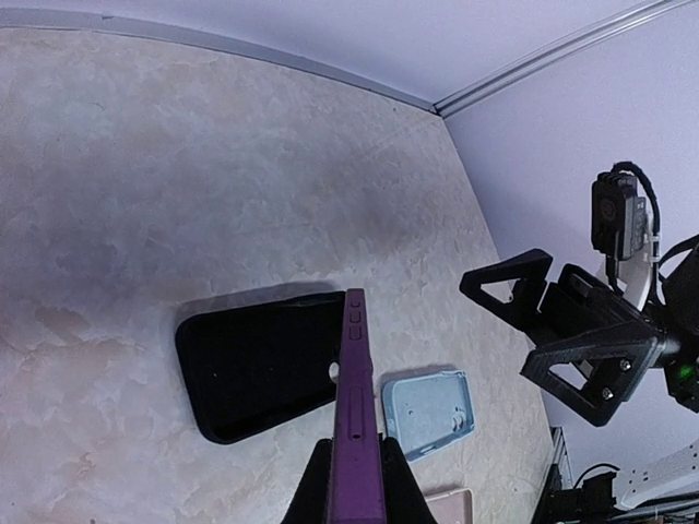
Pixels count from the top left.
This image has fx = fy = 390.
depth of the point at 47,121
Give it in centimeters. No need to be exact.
17 centimeters.

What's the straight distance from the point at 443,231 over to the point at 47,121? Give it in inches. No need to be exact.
18 inches.

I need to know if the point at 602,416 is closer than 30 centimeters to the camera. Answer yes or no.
Yes.

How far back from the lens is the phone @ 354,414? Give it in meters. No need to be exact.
0.07 meters.

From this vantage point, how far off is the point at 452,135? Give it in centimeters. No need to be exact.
76 centimeters.

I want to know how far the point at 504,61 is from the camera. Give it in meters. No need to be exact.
0.61 meters.

